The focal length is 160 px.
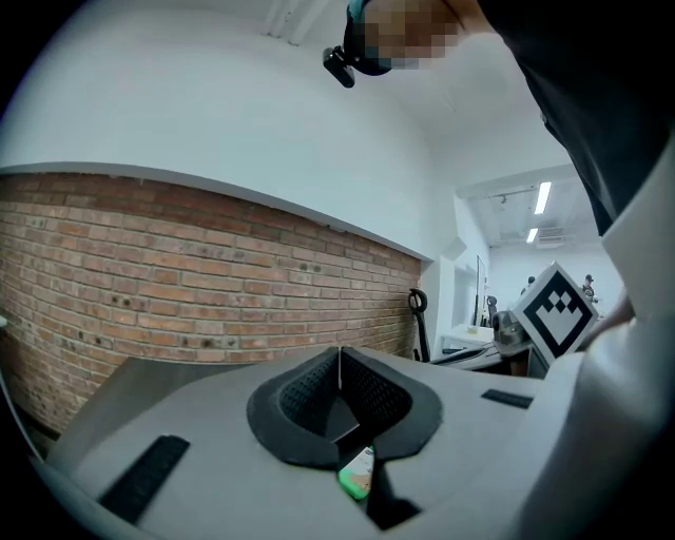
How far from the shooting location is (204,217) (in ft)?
1.50

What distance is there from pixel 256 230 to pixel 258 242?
4.7cm

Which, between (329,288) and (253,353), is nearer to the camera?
(253,353)

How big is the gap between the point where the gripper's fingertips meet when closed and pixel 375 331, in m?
0.96

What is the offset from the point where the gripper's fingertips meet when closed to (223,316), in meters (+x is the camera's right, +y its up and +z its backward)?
(-0.425, -0.120, -0.383)

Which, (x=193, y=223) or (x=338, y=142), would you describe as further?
(x=338, y=142)

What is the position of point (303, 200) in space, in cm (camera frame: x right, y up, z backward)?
(-13.1, 25.6, -56.3)

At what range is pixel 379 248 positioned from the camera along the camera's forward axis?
3.309 feet

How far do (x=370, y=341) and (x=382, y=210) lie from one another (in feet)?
2.58

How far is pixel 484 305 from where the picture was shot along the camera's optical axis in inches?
80.34

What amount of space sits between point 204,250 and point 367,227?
0.70 metres

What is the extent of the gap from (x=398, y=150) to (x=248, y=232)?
115.9cm

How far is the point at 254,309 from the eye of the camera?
565 millimetres

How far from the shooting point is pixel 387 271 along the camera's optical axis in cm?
105.3

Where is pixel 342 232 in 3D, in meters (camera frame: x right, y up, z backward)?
(0.022, 0.195, -0.835)

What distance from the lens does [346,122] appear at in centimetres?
68.8

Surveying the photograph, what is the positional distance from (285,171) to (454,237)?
52.62 inches

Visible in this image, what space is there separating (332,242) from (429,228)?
897 mm

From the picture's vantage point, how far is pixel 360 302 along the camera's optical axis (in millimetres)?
894

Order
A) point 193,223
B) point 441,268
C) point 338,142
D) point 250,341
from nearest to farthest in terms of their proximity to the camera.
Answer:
point 193,223 < point 250,341 < point 338,142 < point 441,268

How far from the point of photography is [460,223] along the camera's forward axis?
122.5 cm

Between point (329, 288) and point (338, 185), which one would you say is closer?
point (338, 185)

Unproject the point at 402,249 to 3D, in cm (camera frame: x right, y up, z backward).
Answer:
(42.5, 13.1, -100.9)

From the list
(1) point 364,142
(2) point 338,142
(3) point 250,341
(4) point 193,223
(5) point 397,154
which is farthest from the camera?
(5) point 397,154

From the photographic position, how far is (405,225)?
965mm

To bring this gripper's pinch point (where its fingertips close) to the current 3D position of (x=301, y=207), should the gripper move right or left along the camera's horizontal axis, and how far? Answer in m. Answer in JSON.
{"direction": "left", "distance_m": 0.147}

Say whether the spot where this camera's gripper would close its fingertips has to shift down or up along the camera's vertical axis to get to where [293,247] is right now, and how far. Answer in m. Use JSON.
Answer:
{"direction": "up", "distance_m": 0.148}
